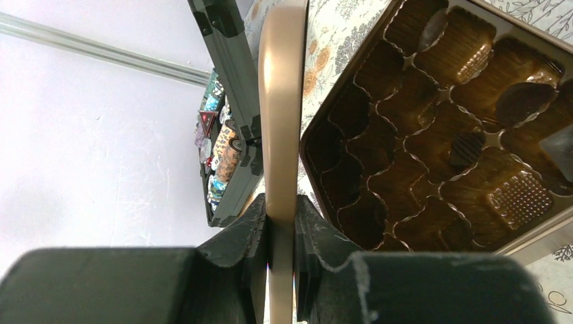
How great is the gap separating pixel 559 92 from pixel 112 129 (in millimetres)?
762

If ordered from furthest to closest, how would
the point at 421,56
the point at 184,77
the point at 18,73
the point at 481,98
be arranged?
the point at 184,77
the point at 18,73
the point at 421,56
the point at 481,98

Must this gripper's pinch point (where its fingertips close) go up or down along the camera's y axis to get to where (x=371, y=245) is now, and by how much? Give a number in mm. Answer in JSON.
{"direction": "down", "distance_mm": 45}

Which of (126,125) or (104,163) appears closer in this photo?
(104,163)

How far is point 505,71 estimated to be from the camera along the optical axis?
0.581 feet

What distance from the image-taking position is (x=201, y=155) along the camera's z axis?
66.0cm

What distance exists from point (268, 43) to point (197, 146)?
64.9cm

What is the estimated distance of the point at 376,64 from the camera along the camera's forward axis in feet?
0.81

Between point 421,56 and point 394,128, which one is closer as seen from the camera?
point 421,56

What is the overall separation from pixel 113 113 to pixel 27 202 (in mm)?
259

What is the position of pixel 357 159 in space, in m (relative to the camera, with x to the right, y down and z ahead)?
(0.061, -0.005, 0.253)

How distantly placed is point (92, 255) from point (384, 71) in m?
0.25

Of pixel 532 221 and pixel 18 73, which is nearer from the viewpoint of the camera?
pixel 532 221

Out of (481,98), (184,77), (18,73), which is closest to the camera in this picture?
(481,98)

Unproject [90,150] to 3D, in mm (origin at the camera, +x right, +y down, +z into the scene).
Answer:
(-432, -33, 628)

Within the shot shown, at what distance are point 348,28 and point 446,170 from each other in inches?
9.39

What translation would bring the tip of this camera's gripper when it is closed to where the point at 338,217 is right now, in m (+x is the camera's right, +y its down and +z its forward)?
(0.046, 0.026, 0.103)

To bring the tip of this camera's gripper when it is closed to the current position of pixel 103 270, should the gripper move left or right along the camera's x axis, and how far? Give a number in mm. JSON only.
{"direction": "left", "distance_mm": 18}

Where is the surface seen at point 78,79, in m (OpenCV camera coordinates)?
(-0.497, -0.202, 0.682)

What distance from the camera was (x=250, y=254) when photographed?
2.85 inches

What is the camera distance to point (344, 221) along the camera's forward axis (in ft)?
0.82

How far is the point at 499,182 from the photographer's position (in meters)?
0.18

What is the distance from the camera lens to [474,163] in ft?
0.56

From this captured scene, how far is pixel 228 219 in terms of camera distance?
0.55 meters

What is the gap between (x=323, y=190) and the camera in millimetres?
272

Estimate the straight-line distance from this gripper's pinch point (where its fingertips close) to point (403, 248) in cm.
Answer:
10.5

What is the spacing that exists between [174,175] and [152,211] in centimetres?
10.5
